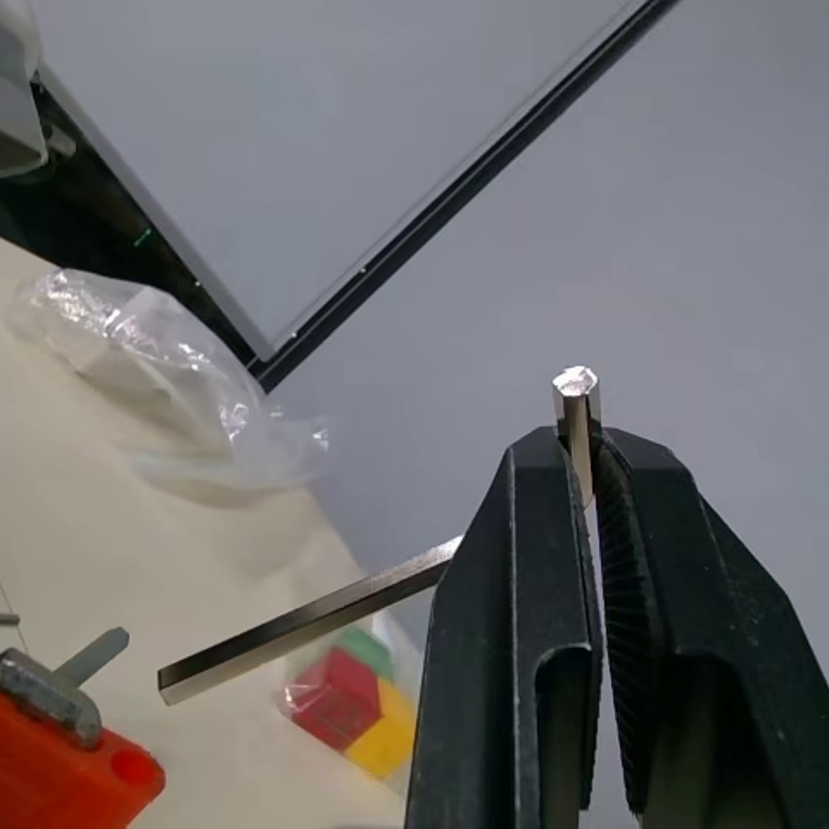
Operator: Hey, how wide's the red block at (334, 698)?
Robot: 5.1 centimetres
